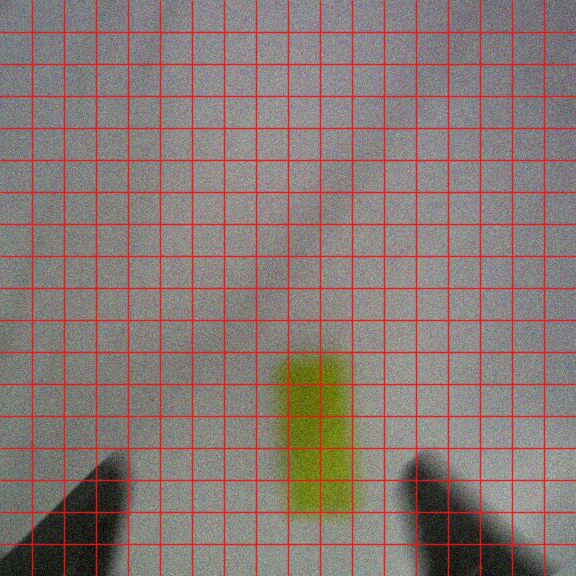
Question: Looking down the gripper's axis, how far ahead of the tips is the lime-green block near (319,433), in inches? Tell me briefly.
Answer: 1.3 in along the approach axis.

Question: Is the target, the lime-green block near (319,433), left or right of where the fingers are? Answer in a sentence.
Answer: Pretty sure it's right.

